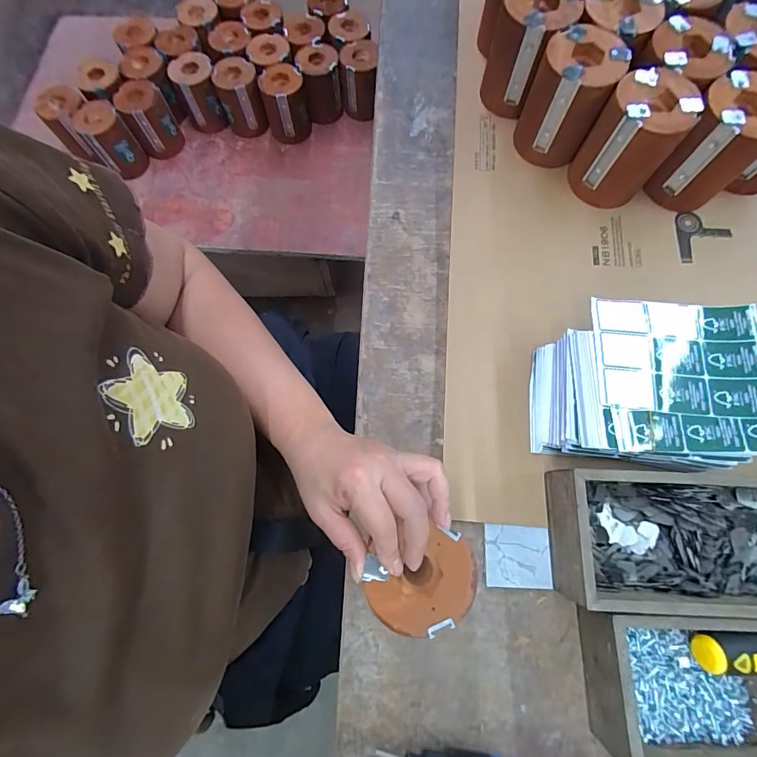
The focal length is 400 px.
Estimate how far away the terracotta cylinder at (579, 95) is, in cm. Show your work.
Opposite edges: (606, 30), (524, 160)
Physical size ≈ 16.4 cm
Size in the image = √((606 - 524)² + (160 - 30)²) = 154 px
Depth = focal length · physical size / size in the image = 400 · 16.4 / 154 = 42.6 cm
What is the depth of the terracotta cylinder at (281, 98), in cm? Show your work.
Opposite edges: (276, 64), (297, 143)
Physical size ≈ 15.3 cm
Size in the image = √((297 - 276)² + (143 - 64)²) = 82 px
Depth = focal length · physical size / size in the image = 400 · 15.3 / 82 = 74.6 cm
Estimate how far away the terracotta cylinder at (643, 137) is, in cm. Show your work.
Opposite edges: (682, 75), (578, 198)
Physical size ≈ 16.6 cm
Size in the image = √((682 - 578)² + (198 - 75)²) = 161 px
Depth = focal length · physical size / size in the image = 400 · 16.6 / 161 = 41.2 cm
